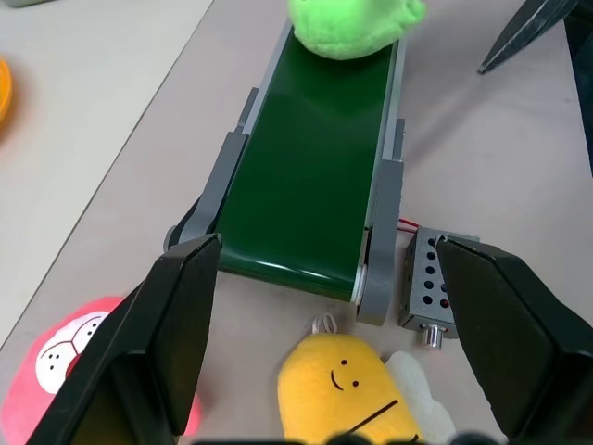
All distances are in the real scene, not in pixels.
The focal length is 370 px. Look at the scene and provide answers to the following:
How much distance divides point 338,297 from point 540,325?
0.412 ft

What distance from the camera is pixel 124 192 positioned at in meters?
0.291

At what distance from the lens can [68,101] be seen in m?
0.342

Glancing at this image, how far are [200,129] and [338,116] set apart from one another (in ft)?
0.467

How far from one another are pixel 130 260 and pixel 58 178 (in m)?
0.106

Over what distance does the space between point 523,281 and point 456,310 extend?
0.084 feet

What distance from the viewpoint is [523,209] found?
26.9 cm

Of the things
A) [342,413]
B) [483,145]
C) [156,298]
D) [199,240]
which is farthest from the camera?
[483,145]

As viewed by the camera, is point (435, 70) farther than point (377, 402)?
Yes

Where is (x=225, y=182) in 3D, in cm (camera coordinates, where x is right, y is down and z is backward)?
(-4.0, -2.5, -20.8)

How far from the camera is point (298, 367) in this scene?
186 millimetres

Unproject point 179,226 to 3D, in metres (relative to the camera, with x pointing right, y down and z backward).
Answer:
(-0.064, 0.001, -0.200)

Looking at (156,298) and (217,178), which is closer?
(156,298)

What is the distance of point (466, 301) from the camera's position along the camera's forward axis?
3.47 inches

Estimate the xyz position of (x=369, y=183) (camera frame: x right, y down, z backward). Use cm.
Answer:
(4.2, -2.4, -20.9)

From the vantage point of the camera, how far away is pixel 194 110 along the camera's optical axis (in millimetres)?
333

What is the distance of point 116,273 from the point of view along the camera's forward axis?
257 millimetres

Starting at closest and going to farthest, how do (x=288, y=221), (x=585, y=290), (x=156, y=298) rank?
(x=156, y=298)
(x=288, y=221)
(x=585, y=290)

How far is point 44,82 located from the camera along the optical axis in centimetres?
35.5

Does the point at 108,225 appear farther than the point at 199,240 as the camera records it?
Yes

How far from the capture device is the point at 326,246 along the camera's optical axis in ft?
0.626

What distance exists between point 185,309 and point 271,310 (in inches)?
6.64

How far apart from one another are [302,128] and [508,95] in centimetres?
22.0
